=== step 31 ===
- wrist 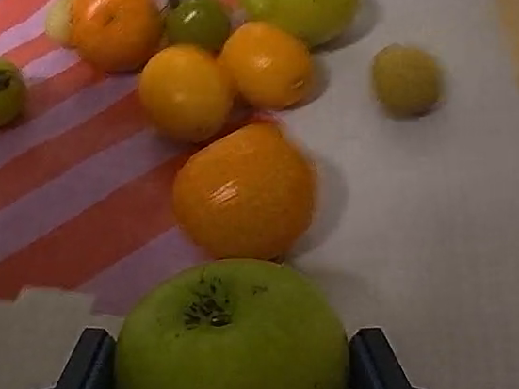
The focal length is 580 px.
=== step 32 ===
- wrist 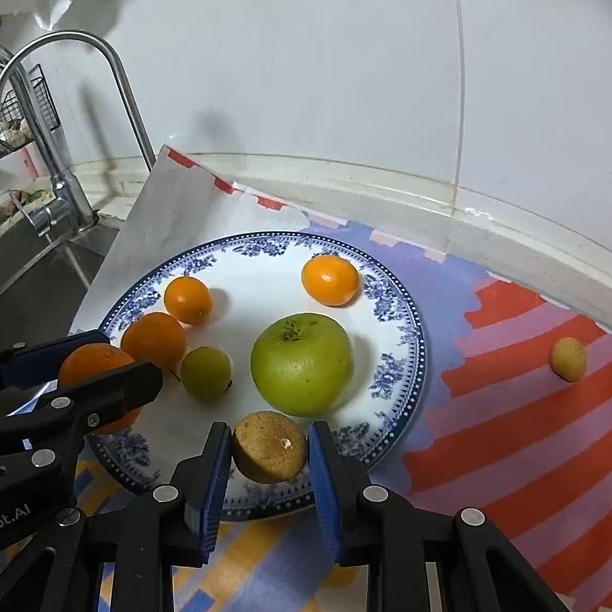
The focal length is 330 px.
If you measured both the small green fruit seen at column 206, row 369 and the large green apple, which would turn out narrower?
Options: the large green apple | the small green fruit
the small green fruit
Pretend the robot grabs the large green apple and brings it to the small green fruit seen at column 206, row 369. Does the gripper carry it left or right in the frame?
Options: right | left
left
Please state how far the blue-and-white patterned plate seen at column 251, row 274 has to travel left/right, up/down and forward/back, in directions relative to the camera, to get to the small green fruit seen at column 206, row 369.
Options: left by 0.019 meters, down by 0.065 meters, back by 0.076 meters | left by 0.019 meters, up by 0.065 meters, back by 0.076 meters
left by 0.019 meters, down by 0.065 meters, back by 0.076 meters
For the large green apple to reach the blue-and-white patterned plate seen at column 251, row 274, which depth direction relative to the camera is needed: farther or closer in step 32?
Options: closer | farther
farther
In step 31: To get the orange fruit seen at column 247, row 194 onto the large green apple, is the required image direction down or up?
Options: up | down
down
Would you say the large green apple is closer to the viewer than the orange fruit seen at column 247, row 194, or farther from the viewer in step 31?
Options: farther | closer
closer
